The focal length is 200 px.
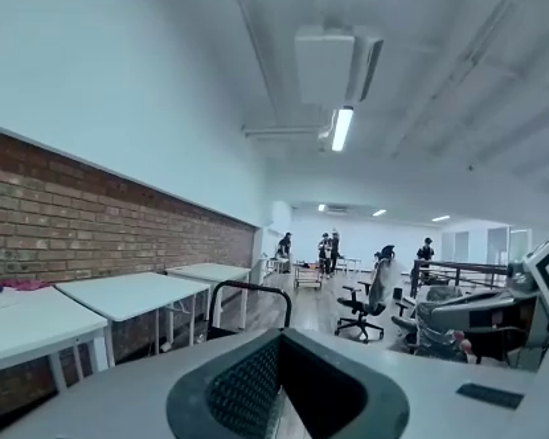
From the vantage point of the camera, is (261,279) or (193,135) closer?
(193,135)

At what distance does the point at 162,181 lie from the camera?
4.660 feet

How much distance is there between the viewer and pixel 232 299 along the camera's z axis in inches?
129.34

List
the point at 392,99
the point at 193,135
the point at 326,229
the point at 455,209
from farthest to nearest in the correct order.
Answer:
1. the point at 326,229
2. the point at 455,209
3. the point at 392,99
4. the point at 193,135

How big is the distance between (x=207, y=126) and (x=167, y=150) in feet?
2.270

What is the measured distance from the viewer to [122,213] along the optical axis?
3.957 feet

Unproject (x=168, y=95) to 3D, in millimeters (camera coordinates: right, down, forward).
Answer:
(-828, -987, 1350)

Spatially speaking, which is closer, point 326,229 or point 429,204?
point 429,204

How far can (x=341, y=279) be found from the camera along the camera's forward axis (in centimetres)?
484.5

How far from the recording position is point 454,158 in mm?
3508

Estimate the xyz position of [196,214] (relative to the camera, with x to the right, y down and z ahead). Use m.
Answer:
(-0.875, -0.059, 2.160)

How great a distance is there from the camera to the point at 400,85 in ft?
7.360

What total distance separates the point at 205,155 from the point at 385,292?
2585 mm

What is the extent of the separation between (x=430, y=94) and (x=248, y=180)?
3.115m

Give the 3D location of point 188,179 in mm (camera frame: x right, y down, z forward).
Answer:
(-789, -379, 1752)

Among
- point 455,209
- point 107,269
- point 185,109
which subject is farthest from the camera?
point 455,209

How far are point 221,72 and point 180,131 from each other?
3.711 ft

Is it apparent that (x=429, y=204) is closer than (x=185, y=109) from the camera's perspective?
No

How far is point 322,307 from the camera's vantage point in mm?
3276

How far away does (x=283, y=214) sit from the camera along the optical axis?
5.387 metres

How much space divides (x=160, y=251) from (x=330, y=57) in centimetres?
226.3

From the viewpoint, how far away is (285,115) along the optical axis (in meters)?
3.189

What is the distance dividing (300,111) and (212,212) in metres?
2.133
